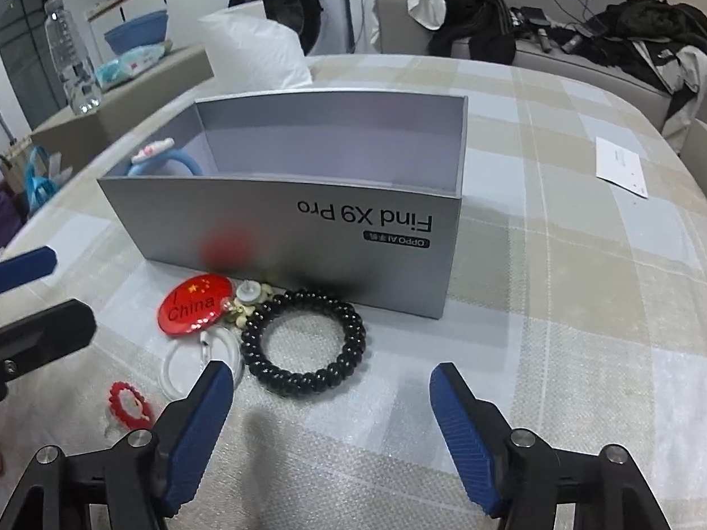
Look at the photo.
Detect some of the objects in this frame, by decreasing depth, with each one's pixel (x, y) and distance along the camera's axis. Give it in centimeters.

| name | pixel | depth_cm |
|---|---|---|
| blue plastic basin | [150, 28] | 54.1 |
| white tissue | [245, 53] | 35.7 |
| blue hair tie | [143, 168] | 17.0 |
| red round badge | [196, 304] | 15.6 |
| white coiled cable | [233, 357] | 14.1 |
| black bead bracelet | [285, 382] | 12.5 |
| grey cardboard box | [355, 195] | 11.0 |

